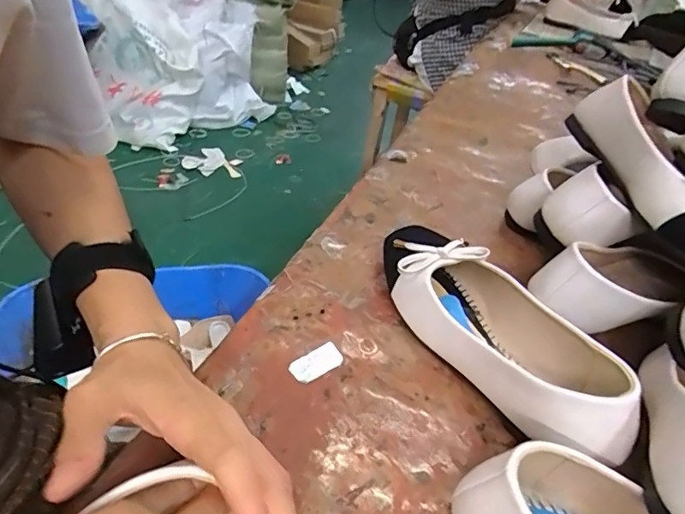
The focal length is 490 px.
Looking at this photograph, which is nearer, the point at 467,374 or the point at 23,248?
the point at 467,374

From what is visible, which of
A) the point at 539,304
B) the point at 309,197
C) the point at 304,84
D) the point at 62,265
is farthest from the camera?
the point at 304,84

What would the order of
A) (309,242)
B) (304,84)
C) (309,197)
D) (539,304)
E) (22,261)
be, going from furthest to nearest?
1. (304,84)
2. (309,197)
3. (22,261)
4. (309,242)
5. (539,304)

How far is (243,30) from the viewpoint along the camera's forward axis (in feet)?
6.929

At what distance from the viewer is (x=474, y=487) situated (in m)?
0.249

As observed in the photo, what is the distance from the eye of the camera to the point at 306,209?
207.5 centimetres

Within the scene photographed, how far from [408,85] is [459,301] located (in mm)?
1184

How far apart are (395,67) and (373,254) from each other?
1.192 m

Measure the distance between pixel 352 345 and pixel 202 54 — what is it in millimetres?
1963

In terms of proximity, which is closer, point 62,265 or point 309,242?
point 62,265

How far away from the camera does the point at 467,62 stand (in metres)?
0.963

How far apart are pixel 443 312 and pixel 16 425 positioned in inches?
12.58

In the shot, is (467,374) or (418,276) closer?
(467,374)

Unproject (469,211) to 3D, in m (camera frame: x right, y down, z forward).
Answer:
(0.141, -0.051, 0.546)

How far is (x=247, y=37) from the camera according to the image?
2.175 m

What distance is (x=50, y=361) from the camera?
32.7cm

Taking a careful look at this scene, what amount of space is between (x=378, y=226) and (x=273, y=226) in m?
1.606

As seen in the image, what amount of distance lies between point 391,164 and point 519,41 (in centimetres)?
79.0

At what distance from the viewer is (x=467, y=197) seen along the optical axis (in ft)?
1.851

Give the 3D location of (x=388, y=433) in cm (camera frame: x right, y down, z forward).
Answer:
(3.0, 11.5, 32.0)

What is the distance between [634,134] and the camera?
1.301 feet

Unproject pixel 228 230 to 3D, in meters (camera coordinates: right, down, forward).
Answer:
(-0.473, -0.108, 2.033)

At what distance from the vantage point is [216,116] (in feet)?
7.005
